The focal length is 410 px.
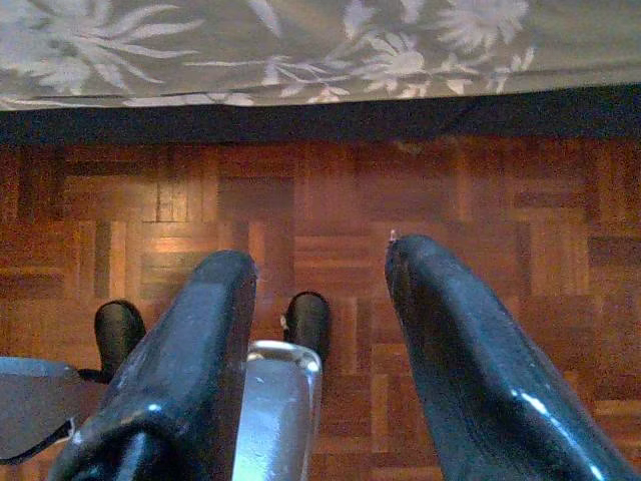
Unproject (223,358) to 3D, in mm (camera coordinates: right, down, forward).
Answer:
(-14, 19, 63)

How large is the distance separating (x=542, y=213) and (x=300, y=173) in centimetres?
43.5

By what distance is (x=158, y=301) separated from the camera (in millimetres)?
687

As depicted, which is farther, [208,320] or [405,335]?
[405,335]

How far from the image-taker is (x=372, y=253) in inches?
27.44

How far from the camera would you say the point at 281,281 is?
2.275 ft

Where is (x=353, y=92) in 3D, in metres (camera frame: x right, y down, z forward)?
(0.043, -0.172, 0.474)

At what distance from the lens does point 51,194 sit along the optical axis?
0.686m

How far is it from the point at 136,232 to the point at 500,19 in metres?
0.608

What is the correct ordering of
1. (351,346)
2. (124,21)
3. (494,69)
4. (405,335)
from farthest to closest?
1. (351,346)
2. (494,69)
3. (124,21)
4. (405,335)

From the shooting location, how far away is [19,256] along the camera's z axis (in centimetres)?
68.3

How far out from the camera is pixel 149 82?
0.453 m

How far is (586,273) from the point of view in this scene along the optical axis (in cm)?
70.8

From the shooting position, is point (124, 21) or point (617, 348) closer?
point (124, 21)

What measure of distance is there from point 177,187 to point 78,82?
0.260 meters

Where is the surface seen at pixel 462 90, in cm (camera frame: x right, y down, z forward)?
(17.1, -17.2, 46.7)

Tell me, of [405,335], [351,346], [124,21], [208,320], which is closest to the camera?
[208,320]

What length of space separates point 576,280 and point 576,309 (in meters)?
0.051

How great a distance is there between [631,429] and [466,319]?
2.886 feet

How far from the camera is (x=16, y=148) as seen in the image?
685 millimetres

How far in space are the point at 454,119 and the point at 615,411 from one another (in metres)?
0.584

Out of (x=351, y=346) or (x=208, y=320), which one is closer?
(x=208, y=320)

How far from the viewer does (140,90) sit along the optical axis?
0.467 metres
